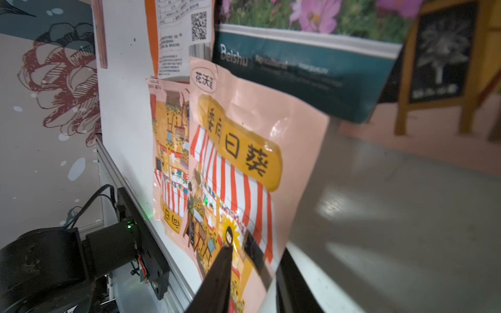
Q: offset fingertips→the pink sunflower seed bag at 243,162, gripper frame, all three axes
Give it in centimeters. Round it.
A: It's 0cm to the left, 4cm up and 2cm forward.
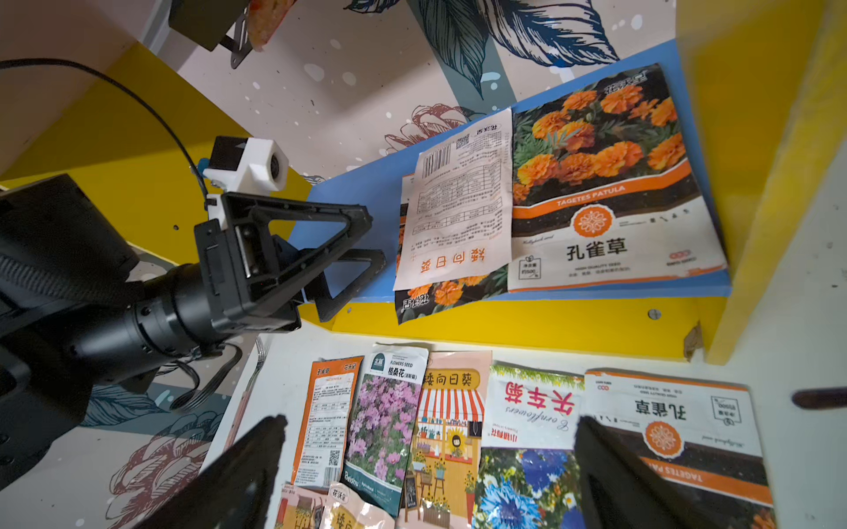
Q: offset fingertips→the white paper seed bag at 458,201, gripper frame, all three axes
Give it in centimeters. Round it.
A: It's 3cm to the right, 1cm up and 21cm forward.
